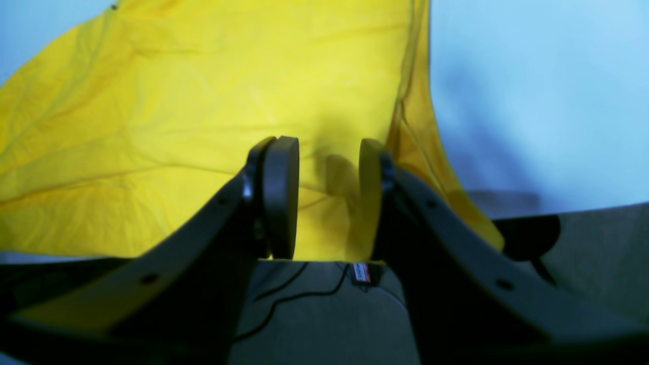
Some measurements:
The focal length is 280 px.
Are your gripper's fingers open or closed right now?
They are open.
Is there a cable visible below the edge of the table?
Yes, a dark cable can be seen below the table's edge.
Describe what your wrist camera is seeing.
A yellow piece of fabric is spread over a pale table and hangs to its edge, with dark gripper fingers in front and cables on the grey floor below.
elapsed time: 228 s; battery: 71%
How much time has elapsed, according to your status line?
The elapsed time is 228 s.
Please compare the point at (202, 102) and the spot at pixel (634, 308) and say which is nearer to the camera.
the point at (202, 102)
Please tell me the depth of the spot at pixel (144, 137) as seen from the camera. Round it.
approx. 0.24 m
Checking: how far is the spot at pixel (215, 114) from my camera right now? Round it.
approx. 0.22 m
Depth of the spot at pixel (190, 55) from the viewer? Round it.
approx. 0.22 m
